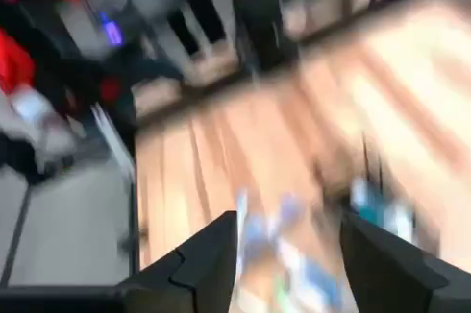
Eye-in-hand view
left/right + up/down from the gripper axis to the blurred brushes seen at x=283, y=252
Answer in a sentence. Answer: Aligning the claw with the blurred brushes seen at x=283, y=252 in the gripper frame takes 2.2 cm to the right and 21.0 cm down.
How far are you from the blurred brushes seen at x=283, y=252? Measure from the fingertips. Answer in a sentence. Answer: From the end effector fingertips to the blurred brushes seen at x=283, y=252 it is 35.2 cm.
